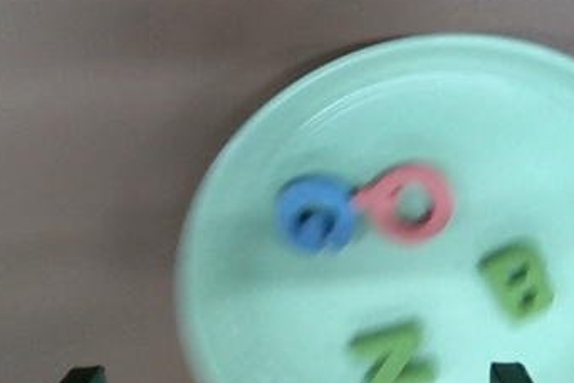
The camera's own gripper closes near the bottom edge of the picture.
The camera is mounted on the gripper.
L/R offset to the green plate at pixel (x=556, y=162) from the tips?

Should be 9.4 centimetres to the right.

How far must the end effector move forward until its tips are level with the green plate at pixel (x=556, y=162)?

9.0 centimetres from the fingertips.

